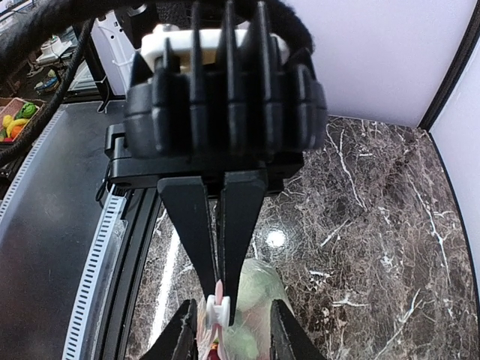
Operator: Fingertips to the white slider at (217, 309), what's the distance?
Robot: 1.8 cm
